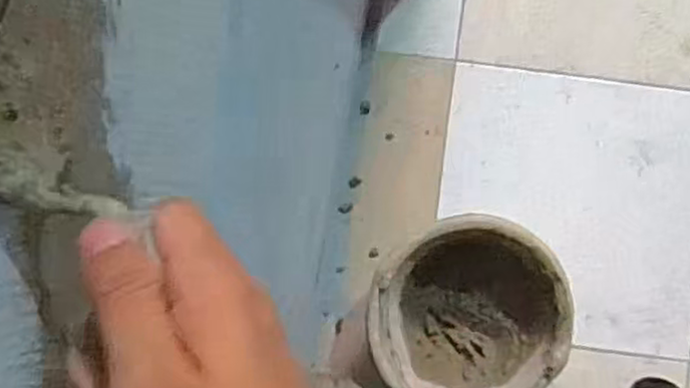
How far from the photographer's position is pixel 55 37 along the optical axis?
12.15 inches

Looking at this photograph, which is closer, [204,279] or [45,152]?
[204,279]

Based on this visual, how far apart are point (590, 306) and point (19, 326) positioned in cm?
92.2

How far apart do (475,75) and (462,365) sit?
428 mm

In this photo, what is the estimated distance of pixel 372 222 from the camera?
112.4cm

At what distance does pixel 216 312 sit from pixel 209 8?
0.902 ft

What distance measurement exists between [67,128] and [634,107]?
91.5 centimetres

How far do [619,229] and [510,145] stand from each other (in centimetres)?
20.8

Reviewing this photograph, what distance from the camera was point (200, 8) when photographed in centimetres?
46.1

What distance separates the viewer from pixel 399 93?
43.41 inches

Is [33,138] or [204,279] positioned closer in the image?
[204,279]

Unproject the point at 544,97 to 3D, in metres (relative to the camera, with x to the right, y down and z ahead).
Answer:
(0.308, -0.149, 1.084)

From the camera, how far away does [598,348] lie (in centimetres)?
108.8

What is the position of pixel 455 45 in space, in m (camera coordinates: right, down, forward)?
(0.172, -0.229, 1.091)

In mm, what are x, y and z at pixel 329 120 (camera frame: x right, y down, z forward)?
(-17, -98, 959)

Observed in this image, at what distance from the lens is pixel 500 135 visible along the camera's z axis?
110.8cm

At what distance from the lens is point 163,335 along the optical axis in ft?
0.806

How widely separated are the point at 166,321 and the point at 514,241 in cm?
73.1

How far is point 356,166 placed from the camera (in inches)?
44.04

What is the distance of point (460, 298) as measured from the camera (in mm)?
1081
